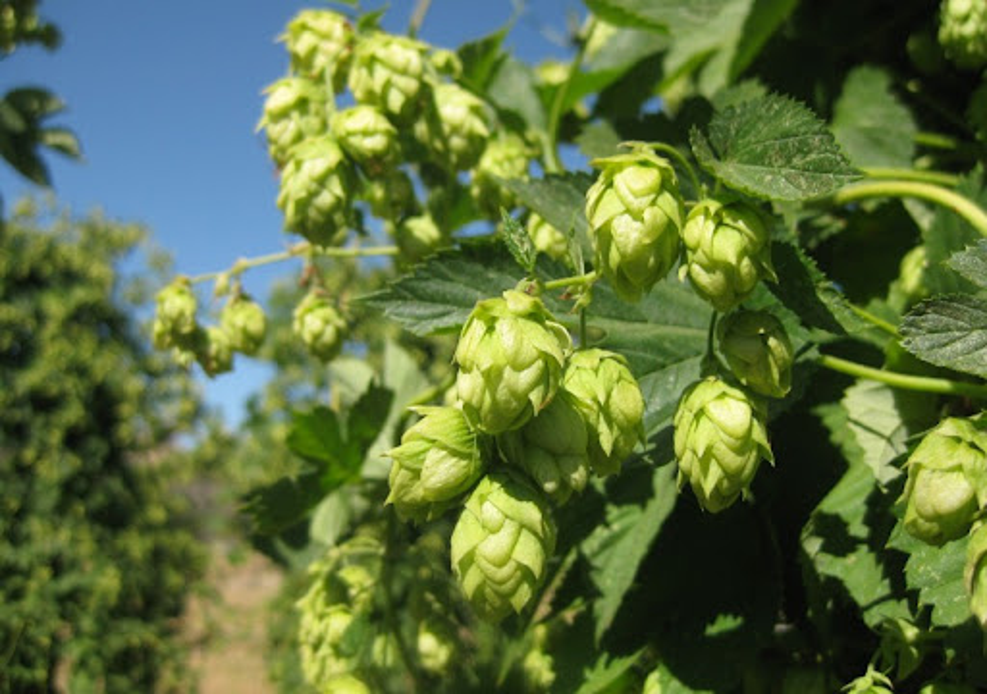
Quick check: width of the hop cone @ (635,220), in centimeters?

Probably around 2.1 centimeters.

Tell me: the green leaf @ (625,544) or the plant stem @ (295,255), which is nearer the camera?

The green leaf, I think.

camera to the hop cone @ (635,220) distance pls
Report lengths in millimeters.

About 292 millimeters from the camera.

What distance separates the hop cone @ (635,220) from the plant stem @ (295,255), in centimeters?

Best guess: 19.5 centimeters.

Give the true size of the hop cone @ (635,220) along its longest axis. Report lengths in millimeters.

That's around 33 millimeters.

